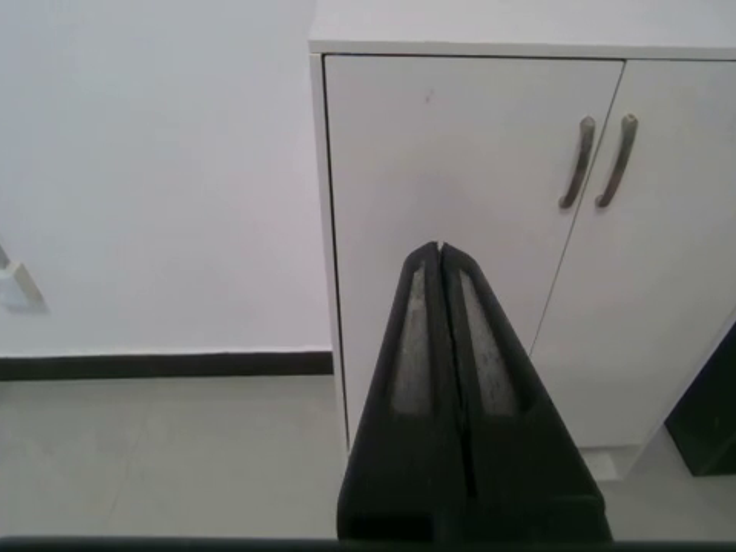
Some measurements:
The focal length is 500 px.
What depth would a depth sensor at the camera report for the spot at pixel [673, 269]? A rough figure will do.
50 cm
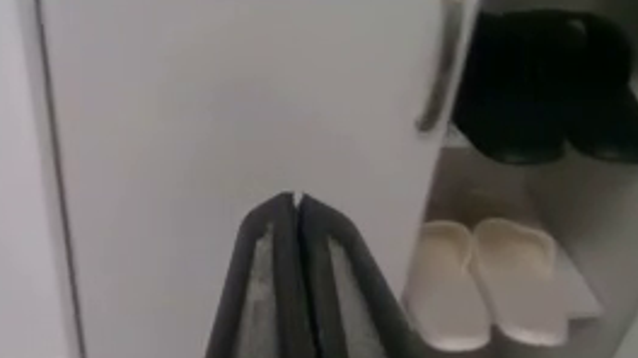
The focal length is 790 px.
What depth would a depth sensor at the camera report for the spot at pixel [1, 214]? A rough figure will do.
73 cm
